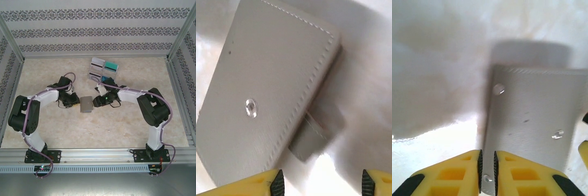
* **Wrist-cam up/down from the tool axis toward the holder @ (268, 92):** up
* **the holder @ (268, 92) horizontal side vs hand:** left
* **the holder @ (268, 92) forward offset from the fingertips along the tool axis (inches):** 1.0
